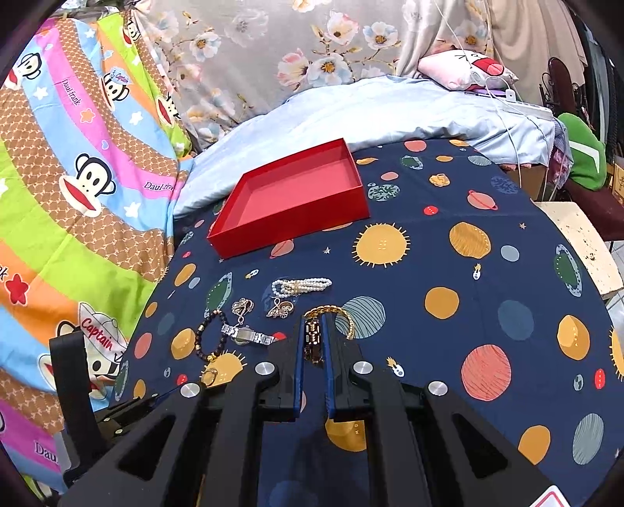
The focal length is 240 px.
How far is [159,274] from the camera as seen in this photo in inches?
18.96

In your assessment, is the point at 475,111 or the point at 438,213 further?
the point at 475,111

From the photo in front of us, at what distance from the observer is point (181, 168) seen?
0.786 meters

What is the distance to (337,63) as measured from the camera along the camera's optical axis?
88.2cm

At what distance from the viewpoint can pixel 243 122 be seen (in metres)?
1.094

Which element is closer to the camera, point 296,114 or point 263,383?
point 263,383

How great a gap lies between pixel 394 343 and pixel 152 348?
0.336 metres

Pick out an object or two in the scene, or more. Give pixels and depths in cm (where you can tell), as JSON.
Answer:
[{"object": "white board", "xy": [581, 242]}, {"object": "gold watch", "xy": [313, 339]}, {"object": "colourful monkey-print blanket", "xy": [78, 195]}, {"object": "light blue pillow", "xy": [371, 113], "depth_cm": 60.7}]

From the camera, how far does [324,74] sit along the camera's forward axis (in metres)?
0.938

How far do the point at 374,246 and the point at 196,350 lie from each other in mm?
252

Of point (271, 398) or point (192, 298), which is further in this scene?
point (192, 298)

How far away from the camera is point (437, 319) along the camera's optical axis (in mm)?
193

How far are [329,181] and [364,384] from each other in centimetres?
41.0

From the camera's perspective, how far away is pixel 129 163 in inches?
23.57

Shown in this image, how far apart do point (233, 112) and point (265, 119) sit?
0.802ft

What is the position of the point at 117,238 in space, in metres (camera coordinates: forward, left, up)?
(0.457, 0.490, 0.060)

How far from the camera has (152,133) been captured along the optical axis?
69.9 centimetres

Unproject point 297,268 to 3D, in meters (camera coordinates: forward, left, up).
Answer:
(0.304, 0.020, -0.007)
